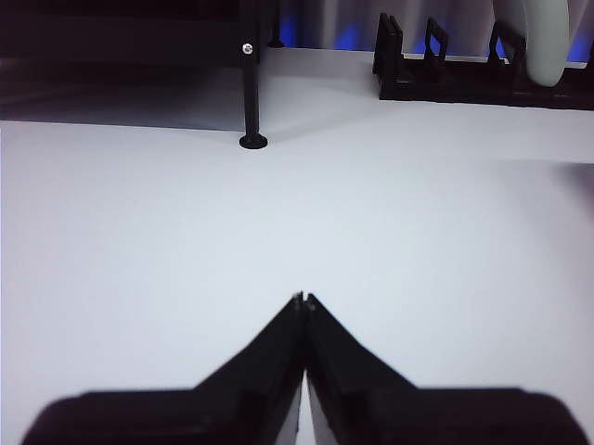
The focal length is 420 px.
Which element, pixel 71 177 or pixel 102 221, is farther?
pixel 71 177

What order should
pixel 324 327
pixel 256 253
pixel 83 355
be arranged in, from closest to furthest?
pixel 324 327
pixel 83 355
pixel 256 253

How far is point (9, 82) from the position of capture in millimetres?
540

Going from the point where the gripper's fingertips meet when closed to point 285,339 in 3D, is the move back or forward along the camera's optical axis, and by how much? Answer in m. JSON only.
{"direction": "back", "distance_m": 0.035}

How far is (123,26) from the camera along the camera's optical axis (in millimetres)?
346

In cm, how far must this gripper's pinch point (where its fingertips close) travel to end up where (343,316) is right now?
13.2

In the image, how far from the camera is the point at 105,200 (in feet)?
1.129

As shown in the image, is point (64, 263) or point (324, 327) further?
point (64, 263)

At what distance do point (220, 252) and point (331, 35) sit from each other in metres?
0.554

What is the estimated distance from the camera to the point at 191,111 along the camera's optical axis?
49.0 cm

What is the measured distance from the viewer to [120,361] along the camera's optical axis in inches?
9.02

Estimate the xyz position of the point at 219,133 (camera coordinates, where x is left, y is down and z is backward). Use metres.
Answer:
(0.090, -0.096, -0.449)

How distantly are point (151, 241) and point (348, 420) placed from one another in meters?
0.267

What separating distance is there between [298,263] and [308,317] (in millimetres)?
184

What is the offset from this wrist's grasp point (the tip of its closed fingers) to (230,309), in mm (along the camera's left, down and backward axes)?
(45, 26, -128)

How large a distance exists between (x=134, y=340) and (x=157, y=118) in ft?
0.999

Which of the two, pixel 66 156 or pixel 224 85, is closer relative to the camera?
pixel 66 156

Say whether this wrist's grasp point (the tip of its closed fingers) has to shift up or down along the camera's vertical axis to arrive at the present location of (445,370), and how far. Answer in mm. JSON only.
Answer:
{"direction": "down", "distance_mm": 54}

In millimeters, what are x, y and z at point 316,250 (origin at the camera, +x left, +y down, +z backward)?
(-9, 20, -306)

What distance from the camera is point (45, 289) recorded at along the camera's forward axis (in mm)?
267

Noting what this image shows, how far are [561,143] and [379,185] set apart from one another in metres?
0.233

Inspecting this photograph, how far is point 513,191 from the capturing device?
378 millimetres

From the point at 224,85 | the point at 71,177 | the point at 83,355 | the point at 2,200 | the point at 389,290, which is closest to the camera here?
the point at 83,355

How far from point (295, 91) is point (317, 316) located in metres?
0.488

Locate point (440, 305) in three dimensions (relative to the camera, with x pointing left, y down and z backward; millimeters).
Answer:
(-87, 52, -268)

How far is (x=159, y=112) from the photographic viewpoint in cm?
48.4

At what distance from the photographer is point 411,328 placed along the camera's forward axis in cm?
25.4
